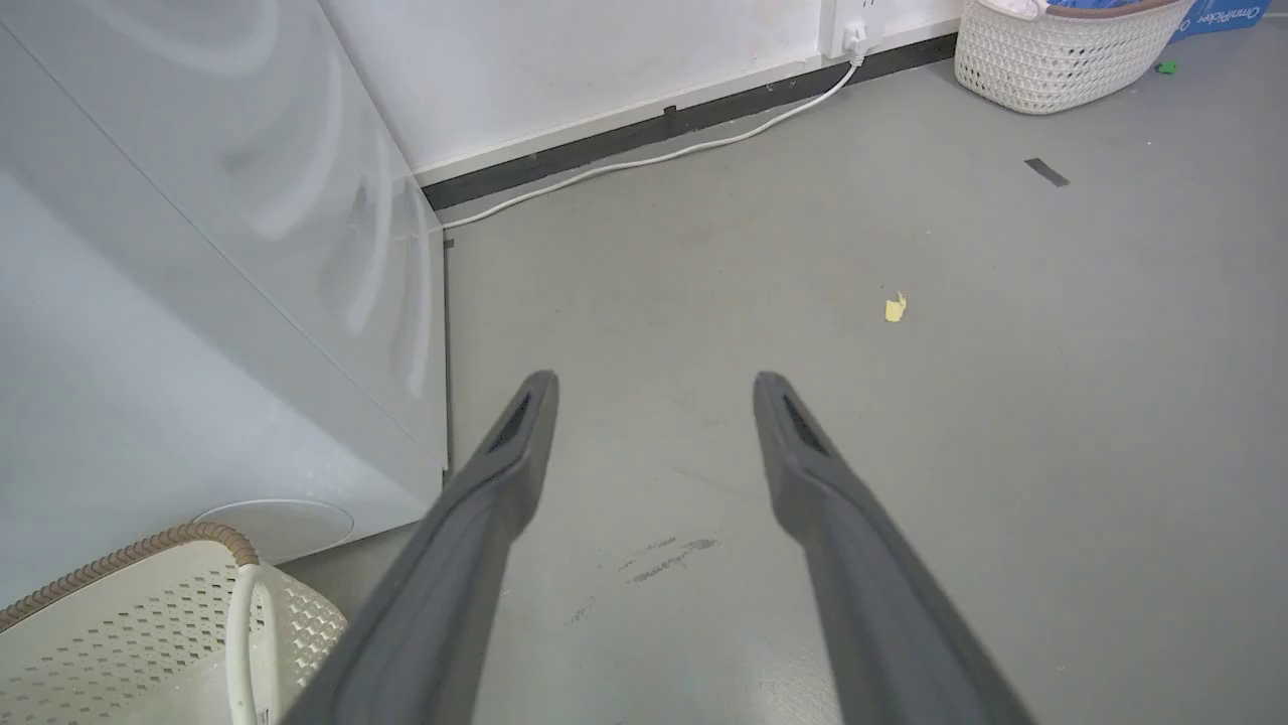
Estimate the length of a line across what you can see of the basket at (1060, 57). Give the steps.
True size ≈ 27.6 cm
Edge pixels: (955, 57), (1156, 57)
Size in the image = 1156 − 955 = 201 px
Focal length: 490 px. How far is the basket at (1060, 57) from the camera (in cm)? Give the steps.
Distance = focal length × true size / size in the image = 490 × 27.6 / 201 = 67.3 cm
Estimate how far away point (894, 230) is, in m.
0.613
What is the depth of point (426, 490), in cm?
42.0
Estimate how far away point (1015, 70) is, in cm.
68.7
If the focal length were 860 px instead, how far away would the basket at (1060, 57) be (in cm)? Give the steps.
Distance = focal length × true size / size in the image = 860 × 27.6 / 201 = 118.1 cm
